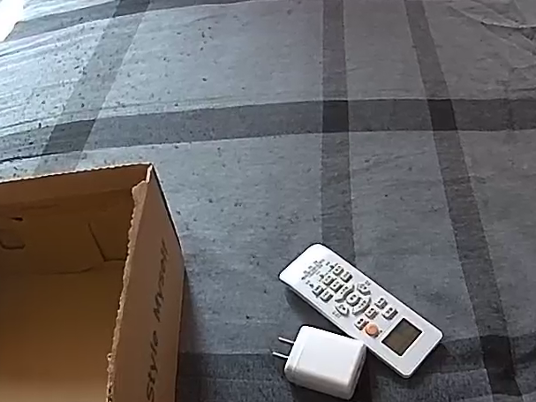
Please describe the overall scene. An open cardboard box, a white remote control and a white plug-in charger rest on a grey fabric surface with a darker plaid pattern. The box stands on the left, while the remote control and the charger lie close together on the right.
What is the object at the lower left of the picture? It is an open cardboard box.
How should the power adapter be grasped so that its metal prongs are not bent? By its plastic body
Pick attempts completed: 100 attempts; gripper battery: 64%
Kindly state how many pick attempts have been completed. A total of 100 pick attempts have been completed.
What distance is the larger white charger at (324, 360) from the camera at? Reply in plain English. Around 38.5 centimeters.
